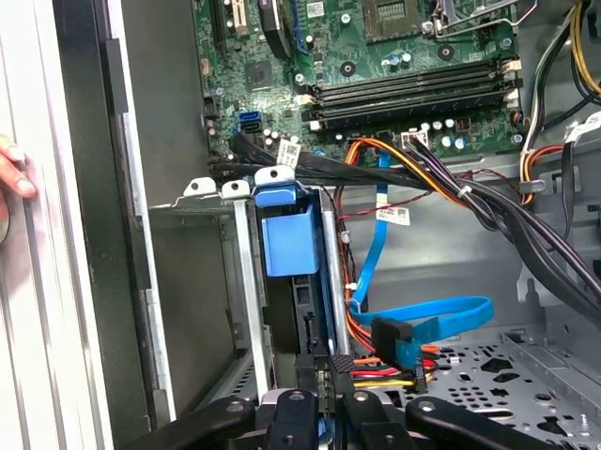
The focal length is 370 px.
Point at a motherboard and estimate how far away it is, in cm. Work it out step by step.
Location: (314, 74)
Endpoints: (202, 79), (519, 79)
Span in the image = 519 - 202 = 317 px
True span: about 24.3 cm
Distance = focal length * true span / span in the image = 370 * 24.3 / 317 = 28.4 cm
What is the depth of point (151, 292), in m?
0.16
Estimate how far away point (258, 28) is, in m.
0.30
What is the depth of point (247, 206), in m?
0.17
